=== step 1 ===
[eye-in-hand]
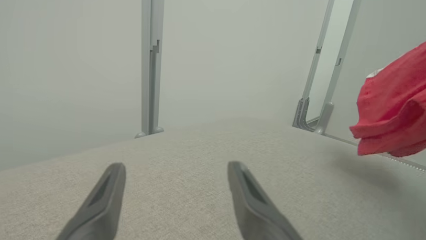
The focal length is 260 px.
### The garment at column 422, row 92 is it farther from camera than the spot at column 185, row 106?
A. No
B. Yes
A

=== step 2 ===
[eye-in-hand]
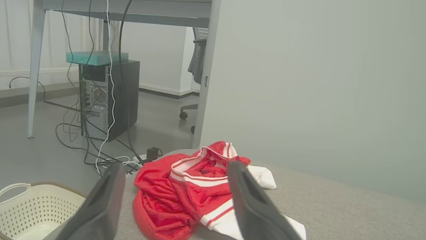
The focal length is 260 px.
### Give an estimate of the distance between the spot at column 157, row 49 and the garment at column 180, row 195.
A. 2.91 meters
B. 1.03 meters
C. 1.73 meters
A

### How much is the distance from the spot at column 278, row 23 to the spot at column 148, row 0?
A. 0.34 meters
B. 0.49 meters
B

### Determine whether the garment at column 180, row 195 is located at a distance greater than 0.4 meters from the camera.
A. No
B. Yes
A

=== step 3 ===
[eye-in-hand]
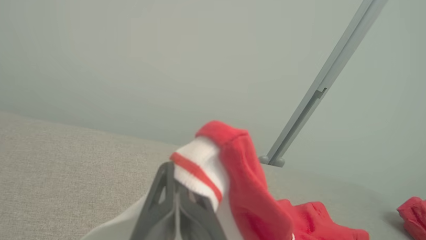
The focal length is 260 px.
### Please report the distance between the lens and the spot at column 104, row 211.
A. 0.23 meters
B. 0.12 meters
A

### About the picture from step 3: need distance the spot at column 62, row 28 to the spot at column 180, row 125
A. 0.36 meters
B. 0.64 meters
A

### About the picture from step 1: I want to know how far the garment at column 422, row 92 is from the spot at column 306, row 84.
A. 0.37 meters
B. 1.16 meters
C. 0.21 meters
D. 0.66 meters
B

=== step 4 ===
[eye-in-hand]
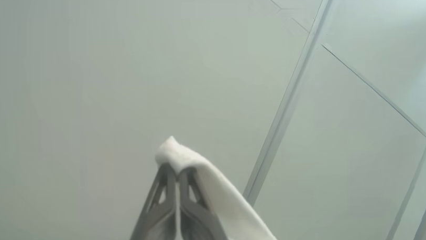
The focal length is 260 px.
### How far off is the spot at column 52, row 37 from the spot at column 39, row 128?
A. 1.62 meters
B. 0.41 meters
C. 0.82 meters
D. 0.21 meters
D

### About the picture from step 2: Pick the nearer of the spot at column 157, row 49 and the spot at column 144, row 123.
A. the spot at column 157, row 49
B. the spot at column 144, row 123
B

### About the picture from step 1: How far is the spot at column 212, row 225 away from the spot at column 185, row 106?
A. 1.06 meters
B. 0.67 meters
B

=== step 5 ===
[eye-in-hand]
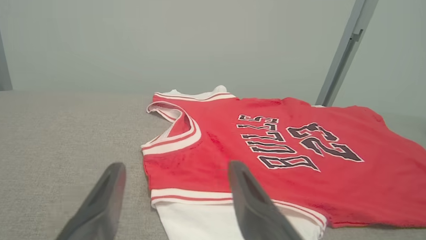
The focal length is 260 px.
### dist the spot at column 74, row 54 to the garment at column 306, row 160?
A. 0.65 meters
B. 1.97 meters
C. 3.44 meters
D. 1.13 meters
A

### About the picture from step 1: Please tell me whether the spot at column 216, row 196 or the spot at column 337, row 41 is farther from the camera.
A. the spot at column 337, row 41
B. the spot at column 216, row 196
A

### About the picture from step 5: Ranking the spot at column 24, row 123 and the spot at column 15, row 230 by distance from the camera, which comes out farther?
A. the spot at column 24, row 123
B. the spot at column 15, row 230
A

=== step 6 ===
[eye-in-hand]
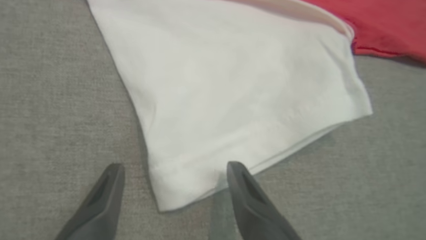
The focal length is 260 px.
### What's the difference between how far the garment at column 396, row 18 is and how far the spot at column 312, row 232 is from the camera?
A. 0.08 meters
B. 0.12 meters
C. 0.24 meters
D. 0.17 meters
B

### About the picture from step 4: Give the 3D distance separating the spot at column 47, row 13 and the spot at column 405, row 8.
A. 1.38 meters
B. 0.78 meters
A

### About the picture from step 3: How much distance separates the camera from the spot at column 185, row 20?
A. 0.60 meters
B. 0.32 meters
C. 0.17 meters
A

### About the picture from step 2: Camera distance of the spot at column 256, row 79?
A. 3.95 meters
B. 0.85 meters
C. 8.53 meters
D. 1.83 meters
B

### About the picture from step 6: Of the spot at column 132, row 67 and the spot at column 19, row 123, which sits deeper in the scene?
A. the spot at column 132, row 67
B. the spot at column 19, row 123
A

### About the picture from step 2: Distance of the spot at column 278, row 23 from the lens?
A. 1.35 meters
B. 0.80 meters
B

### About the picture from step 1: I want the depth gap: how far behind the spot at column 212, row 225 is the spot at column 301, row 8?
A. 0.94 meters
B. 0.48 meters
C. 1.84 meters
A

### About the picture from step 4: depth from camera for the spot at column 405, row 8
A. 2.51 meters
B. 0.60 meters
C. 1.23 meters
C

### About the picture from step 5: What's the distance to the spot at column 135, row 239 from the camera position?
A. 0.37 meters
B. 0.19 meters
B

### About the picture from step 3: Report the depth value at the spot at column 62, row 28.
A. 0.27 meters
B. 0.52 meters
B

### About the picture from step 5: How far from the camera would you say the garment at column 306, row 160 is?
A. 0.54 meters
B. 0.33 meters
B

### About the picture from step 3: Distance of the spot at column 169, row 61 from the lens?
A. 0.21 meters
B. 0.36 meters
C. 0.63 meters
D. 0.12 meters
C

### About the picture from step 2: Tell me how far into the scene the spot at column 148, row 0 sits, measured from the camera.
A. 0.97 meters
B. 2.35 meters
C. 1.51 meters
A

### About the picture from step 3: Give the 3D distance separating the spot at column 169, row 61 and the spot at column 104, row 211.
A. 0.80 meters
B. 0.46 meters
B

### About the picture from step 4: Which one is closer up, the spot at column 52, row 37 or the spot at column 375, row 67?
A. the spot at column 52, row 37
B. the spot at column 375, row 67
A

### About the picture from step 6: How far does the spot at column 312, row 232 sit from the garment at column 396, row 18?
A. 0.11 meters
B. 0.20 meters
B

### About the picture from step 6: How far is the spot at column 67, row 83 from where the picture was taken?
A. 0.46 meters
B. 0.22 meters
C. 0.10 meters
C

